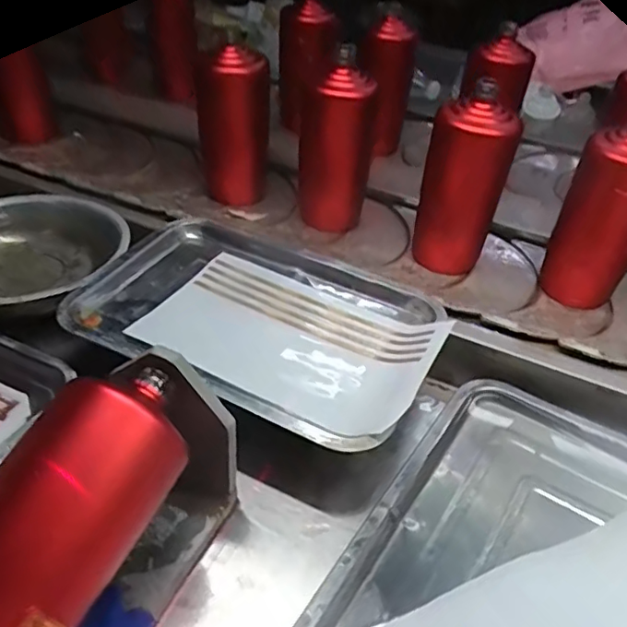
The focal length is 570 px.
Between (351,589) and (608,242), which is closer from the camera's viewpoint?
(351,589)

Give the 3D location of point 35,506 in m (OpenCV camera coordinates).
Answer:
(-0.139, 0.097, 0.287)

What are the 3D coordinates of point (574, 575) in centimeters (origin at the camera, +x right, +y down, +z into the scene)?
(18.2, 18.3, 39.9)

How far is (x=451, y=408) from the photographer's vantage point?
509 mm

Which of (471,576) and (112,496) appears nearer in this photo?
(112,496)

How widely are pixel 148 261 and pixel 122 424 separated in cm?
29.5

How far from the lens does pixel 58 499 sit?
0.955 feet

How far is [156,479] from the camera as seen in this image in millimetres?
322

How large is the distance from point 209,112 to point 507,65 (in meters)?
0.396

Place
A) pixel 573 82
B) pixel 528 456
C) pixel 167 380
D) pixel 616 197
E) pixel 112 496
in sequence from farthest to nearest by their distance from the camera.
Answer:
pixel 573 82 → pixel 616 197 → pixel 528 456 → pixel 167 380 → pixel 112 496

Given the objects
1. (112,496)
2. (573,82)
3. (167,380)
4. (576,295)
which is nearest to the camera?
(112,496)

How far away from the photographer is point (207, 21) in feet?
3.911

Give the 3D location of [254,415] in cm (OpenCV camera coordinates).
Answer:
(-4.3, 7.3, 41.3)

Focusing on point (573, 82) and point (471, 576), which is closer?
point (471, 576)

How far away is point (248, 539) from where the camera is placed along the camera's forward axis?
1.345 ft

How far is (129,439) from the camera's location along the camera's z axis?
31.1 centimetres

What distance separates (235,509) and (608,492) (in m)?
0.295

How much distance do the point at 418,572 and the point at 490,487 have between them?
10.0cm

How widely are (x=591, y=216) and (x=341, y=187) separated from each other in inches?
11.08

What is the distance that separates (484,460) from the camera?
477 millimetres

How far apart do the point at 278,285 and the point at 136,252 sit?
0.146m

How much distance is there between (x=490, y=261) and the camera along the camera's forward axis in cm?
67.0

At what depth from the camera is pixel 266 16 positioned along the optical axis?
1.345 metres
